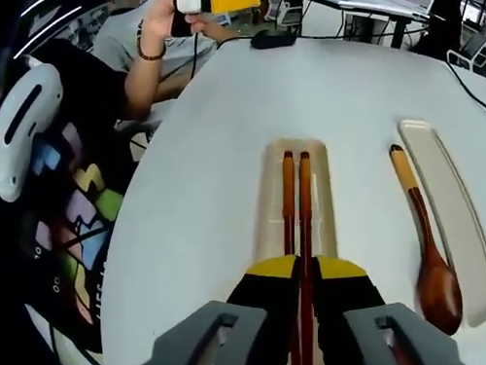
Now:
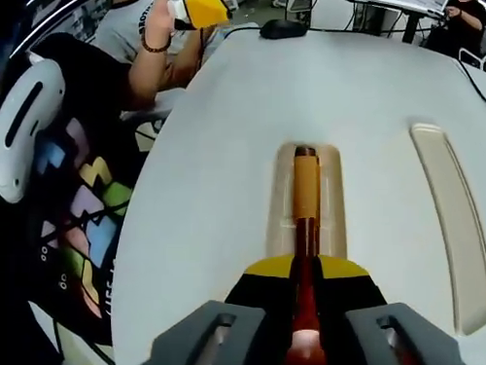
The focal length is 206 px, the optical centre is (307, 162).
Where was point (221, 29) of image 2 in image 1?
[213, 42]
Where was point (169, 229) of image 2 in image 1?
[160, 227]
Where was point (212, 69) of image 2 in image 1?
[204, 78]
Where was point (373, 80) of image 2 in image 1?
[360, 82]
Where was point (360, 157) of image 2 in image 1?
[348, 153]
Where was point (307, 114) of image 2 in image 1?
[295, 115]
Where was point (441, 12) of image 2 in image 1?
[426, 15]
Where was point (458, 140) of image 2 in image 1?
[447, 135]
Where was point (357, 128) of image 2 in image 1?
[344, 127]
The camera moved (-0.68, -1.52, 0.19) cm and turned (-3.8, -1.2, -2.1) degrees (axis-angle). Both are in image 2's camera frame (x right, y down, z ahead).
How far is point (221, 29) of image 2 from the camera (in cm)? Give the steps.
Same point in image 1: (213, 42)
Lens distortion: too large to triangulate
Estimated depth ≈ 58.6 cm
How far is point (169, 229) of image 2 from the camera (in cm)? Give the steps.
Same point in image 1: (160, 227)
Lens distortion: too large to triangulate
Estimated depth ≈ 13.8 cm
